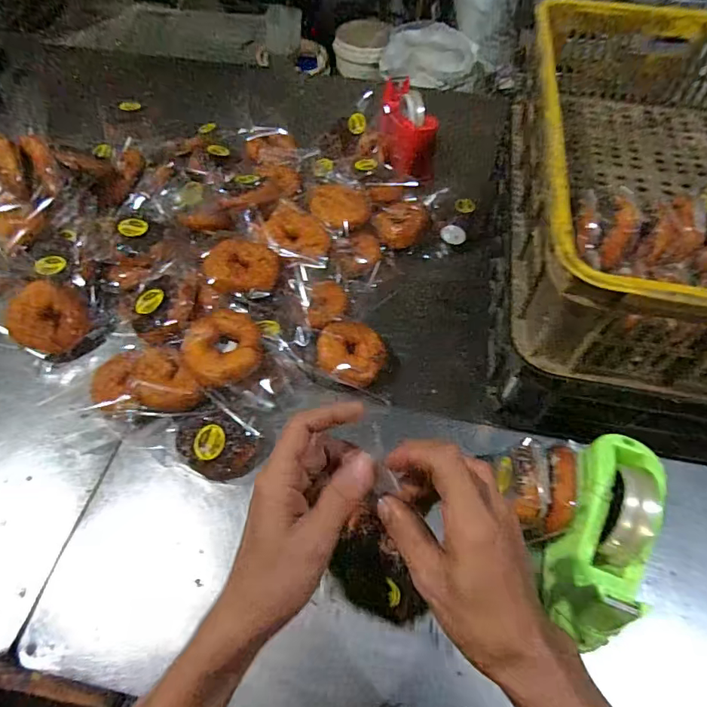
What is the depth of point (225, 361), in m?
0.571
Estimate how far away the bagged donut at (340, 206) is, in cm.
75.2
